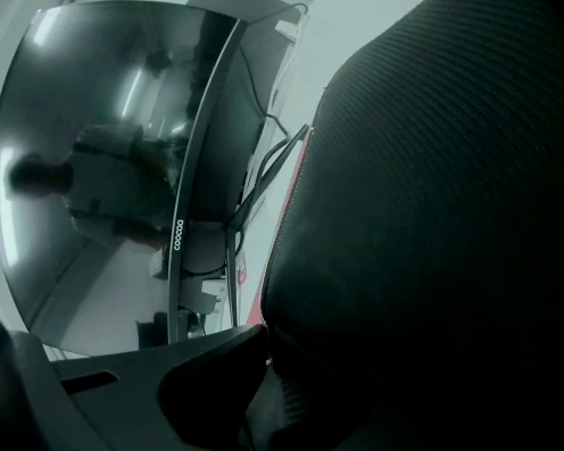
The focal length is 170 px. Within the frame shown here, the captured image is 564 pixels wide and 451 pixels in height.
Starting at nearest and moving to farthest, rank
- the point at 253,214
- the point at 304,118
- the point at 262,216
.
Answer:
1. the point at 304,118
2. the point at 262,216
3. the point at 253,214

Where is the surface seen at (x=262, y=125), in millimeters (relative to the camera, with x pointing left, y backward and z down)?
(38, -328, -204)

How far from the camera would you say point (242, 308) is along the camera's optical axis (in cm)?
25.4

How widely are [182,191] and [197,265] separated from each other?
0.468 ft

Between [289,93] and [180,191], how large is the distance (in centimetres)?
23.2

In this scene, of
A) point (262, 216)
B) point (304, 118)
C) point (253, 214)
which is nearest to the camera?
point (304, 118)

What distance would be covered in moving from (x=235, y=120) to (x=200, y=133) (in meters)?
0.136

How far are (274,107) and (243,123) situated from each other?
67mm

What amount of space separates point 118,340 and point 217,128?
0.426 m

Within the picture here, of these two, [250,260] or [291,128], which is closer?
[291,128]

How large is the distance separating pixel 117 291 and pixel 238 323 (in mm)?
201

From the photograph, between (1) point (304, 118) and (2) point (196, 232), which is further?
(2) point (196, 232)

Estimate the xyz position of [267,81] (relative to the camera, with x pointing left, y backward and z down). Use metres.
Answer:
(0.024, -0.299, -0.294)

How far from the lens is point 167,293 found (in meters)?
0.223

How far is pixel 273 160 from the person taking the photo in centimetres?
23.1

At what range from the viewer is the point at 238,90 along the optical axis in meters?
0.274

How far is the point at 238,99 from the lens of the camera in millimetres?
281

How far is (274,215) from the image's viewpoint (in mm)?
210

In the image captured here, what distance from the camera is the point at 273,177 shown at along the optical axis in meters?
0.223

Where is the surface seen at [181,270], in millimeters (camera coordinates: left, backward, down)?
(159, -242, 71)

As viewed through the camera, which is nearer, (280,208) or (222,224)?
(280,208)

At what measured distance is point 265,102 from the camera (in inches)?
12.28

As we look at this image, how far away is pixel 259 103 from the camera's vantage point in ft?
0.997
